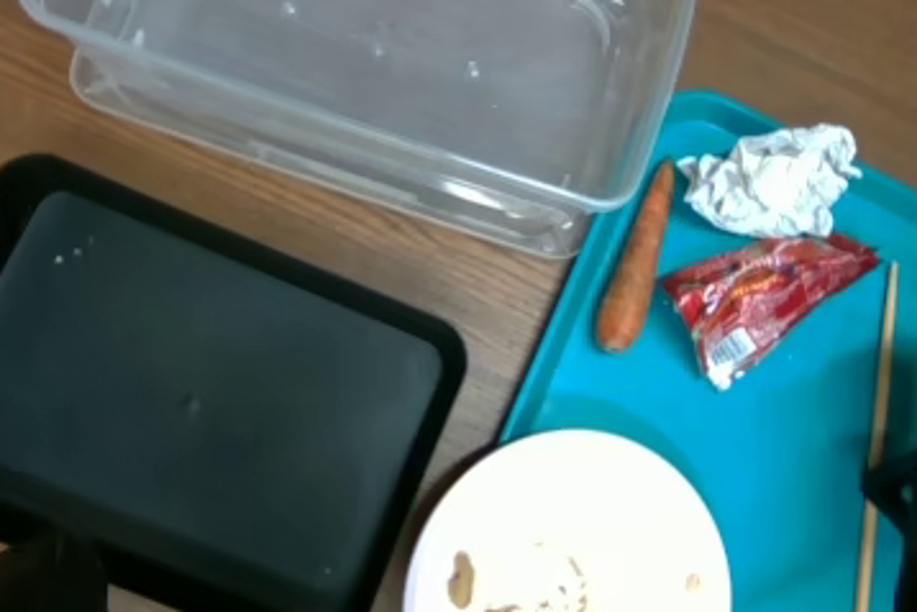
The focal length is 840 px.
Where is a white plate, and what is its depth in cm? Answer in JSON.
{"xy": [569, 495], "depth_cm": 47.1}
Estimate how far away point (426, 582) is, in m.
0.445
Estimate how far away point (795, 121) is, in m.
0.553
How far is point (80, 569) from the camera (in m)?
0.091
